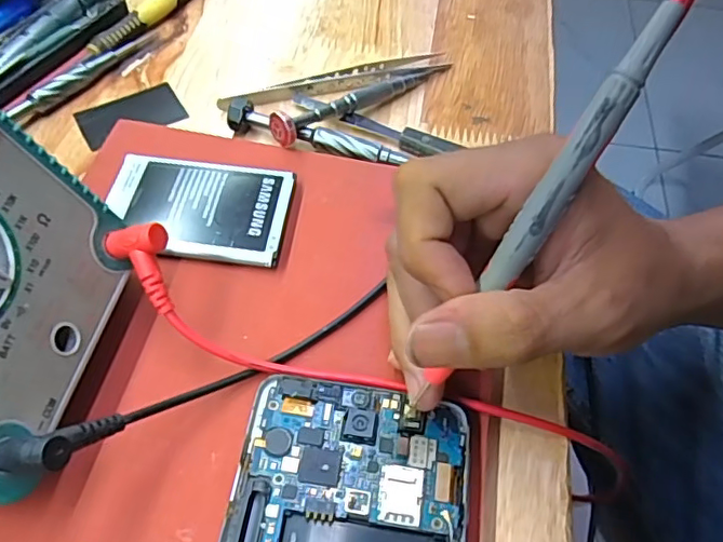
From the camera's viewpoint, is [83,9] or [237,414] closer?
[237,414]

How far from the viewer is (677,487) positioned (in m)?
0.411

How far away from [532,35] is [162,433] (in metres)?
0.315

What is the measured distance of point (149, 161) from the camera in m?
0.279

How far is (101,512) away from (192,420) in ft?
0.133

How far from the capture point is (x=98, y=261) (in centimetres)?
21.8

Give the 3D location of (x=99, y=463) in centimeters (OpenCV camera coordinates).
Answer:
(-9.0, 6.6, 20.9)

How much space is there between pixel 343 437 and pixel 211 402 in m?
0.050

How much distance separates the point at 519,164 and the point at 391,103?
15.9 cm

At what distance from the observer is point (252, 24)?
0.368 m

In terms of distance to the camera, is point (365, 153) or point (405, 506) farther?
point (365, 153)

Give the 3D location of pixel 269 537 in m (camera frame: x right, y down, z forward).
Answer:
(-0.029, 0.085, 0.193)

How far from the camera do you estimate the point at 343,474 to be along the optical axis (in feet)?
0.672

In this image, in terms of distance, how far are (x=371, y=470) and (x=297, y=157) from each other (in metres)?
0.155

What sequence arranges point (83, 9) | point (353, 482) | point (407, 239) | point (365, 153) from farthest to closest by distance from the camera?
point (83, 9)
point (365, 153)
point (353, 482)
point (407, 239)

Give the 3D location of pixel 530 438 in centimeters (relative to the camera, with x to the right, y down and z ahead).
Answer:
(6.4, 6.4, 23.0)

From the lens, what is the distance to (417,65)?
345mm

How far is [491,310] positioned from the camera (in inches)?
6.85

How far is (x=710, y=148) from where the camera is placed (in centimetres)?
135.8

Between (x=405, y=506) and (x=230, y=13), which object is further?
(x=230, y=13)

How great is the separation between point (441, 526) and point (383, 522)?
1.9 centimetres

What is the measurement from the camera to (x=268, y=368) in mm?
225

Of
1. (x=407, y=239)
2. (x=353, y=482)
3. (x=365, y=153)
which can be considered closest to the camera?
(x=407, y=239)
